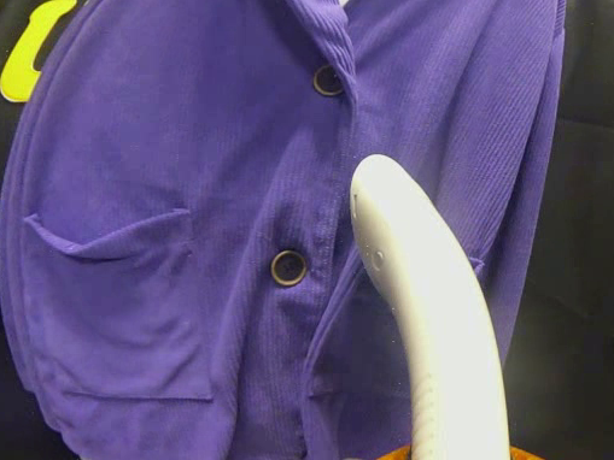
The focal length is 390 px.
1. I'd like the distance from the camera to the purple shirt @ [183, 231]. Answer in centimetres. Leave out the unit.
23.9
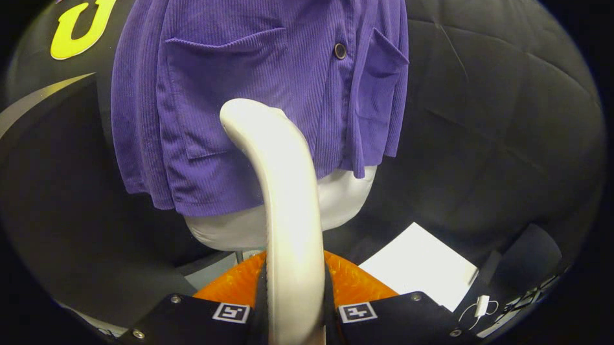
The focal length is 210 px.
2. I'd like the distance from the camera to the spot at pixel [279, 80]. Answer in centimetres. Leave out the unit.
21.3
